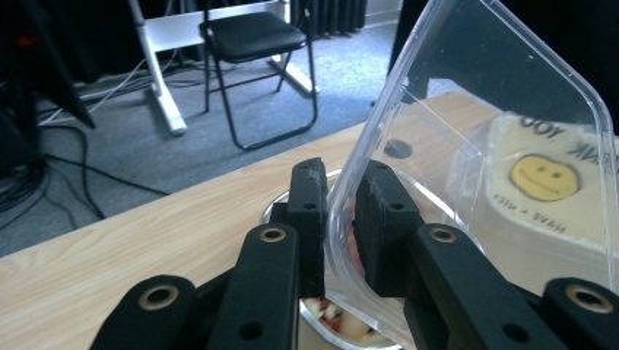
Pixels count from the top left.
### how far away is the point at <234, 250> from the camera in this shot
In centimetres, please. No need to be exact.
approx. 37 centimetres

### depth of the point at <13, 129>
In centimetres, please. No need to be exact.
approx. 111 centimetres

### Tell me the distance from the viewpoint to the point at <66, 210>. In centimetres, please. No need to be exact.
approx. 116 centimetres

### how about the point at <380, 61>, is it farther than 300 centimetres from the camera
no

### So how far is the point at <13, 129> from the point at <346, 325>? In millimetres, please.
approx. 1430 millimetres

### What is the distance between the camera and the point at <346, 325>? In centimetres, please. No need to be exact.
approx. 20 centimetres

